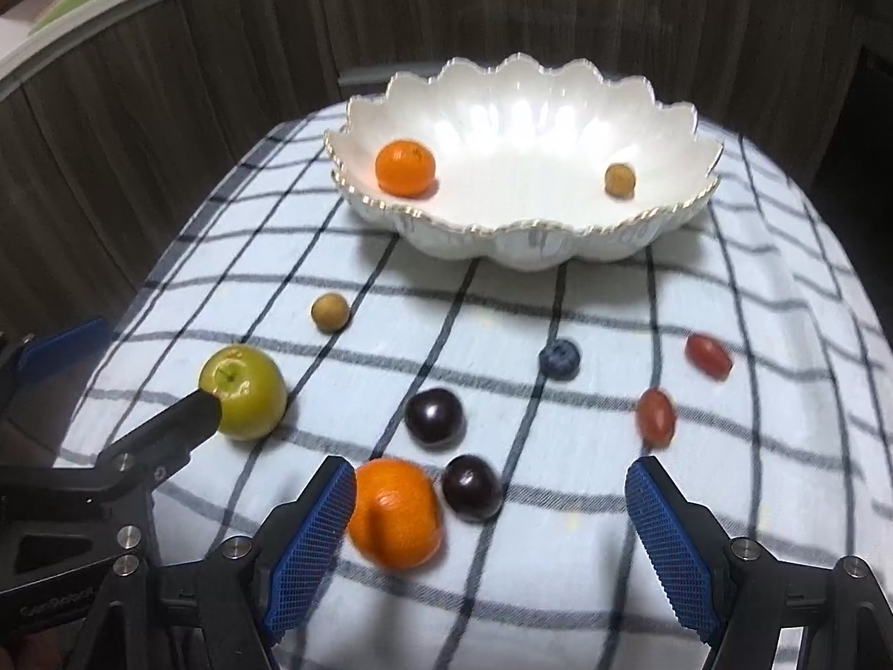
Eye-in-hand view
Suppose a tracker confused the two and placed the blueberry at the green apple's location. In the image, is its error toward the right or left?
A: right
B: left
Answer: B
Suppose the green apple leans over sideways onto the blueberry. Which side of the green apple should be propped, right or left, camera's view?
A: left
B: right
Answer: B
